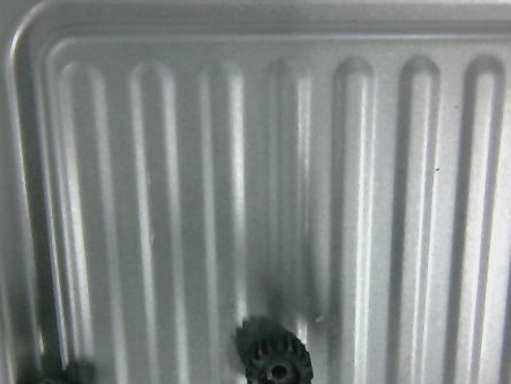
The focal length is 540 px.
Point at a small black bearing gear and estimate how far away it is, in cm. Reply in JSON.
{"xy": [275, 357], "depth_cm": 17.0}
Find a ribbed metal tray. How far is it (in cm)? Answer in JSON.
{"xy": [368, 152], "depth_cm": 16.9}
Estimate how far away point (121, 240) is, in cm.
17.0
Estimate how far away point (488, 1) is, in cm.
16.0
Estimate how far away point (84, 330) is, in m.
0.176
